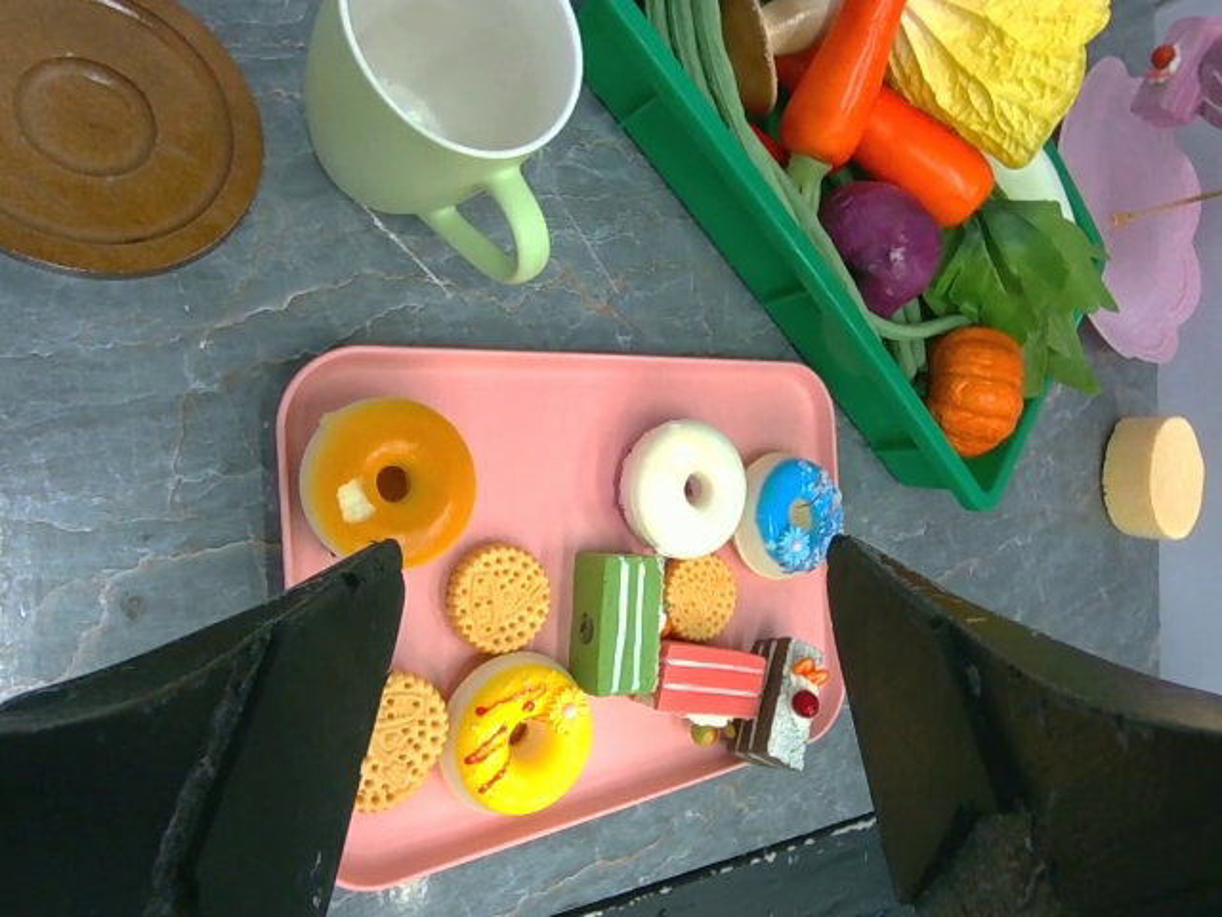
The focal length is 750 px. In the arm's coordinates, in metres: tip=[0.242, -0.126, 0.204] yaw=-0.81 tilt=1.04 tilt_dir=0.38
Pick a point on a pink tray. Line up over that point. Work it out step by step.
Pink tray: pixel (548, 421)
Spot straight below the gripper: (390, 535)
Error right in the image ~ 0.083 m
Error up in the image ~ 0.051 m
Image right, in the arm's axes = (cos(yaw), sin(yaw)) = (cos(-0.81), sin(-0.81)) = (0.689, -0.724)
Image up, in the arm's axes = (-sin(yaw), cos(yaw)) = (0.724, 0.689)
Move = error right * image right + error up * image up = 0.083 * (0.689, -0.724) + 0.051 * (0.724, 0.689) = (0.094, -0.025) m
Goal = tip + move = (0.242, -0.126) + (0.094, -0.025) = (0.336, -0.151) m
Distance to move = sqrt(0.094**2 + (-0.025)**2) = 0.097 m
Lined up before moving (within 0.02 m)? 0.097 >= 0.02, so no
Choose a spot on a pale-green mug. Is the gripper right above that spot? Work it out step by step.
Pale-green mug: pixel (434, 96)
Spot straight below the gripper: (390, 535)
Error right in the image ~ 0.017 m
Error up in the image ~ 0.181 m
Image right, in the arm's axes = (cos(yaw), sin(yaw)) = (cos(-0.81), sin(-0.81)) = (0.689, -0.724)
Image up, in the arm's axes = (-sin(yaw), cos(yaw)) = (0.724, 0.689)
Move = error right * image right + error up * image up = 0.017 * (0.689, -0.724) + 0.181 * (0.724, 0.689) = (0.143, 0.112) m
Goal = tip + move = (0.242, -0.126) + (0.143, 0.112) = (0.385, -0.014) m
Distance to move = sqrt(0.143**2 + 0.112**2) = 0.182 m
Lined up (within 0.02 m)? 0.182 >= 0.02, so no
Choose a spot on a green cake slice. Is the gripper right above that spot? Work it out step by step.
Green cake slice: pixel (617, 587)
Spot straight below the gripper: (390, 535)
Error right in the image ~ 0.106 m
Error up in the image ~ -0.026 m
Image right, in the arm's axes = (cos(yaw), sin(yaw)) = (cos(-0.81), sin(-0.81)) = (0.689, -0.724)
Image up, in the arm's axes = (-sin(yaw), cos(yaw)) = (0.724, 0.689)
Move = error right * image right + error up * image up = 0.106 * (0.689, -0.724) + (-0.026) * (0.724, 0.689) = (0.054, -0.095) m
Goal = tip + move = (0.242, -0.126) + (0.054, -0.095) = (0.296, -0.221) m
Distance to move = sqrt(0.054**2 + (-0.095)**2) = 0.109 m
Lined up (within 0.02 m)? 0.109 >= 0.02, so no
